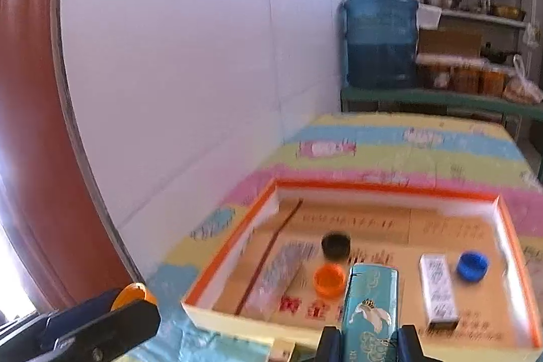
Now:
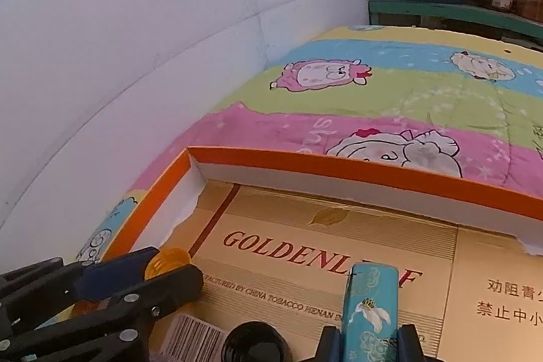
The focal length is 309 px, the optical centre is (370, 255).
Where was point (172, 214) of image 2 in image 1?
[267, 210]
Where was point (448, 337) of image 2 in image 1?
[411, 239]
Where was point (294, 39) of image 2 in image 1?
[298, 124]
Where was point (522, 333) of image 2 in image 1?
[443, 237]
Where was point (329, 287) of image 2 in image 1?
[359, 229]
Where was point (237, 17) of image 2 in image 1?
[269, 107]
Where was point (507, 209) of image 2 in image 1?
[430, 195]
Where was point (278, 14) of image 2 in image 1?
[289, 106]
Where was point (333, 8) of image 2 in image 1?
[319, 100]
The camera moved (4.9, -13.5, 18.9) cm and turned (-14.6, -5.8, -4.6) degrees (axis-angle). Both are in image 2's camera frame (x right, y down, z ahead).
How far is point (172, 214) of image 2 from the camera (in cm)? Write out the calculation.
Match in image 1: (267, 210)
Lens distortion: too large to triangulate
Depth by eye ≈ 18.0 cm
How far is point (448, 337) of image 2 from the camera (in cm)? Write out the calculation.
Match in image 1: (411, 239)
Lens distortion: small
Corrected for the turn = (411, 239) rotated by (14.6, 5.8, 4.6) degrees = (451, 161)
Disparity in y = 161 - 337 = -176 px
Pixels from centre = 161 - 255 = -94 px
Depth = (focal length × move down - pixels from centre × move ahead) / disparity = (309 × (-13.5) - (-94) × 18.9) / (-176) = (-4171.5 - (-1776.6)) / (-176) = -2394.9 / (-176) = 13.6 cm
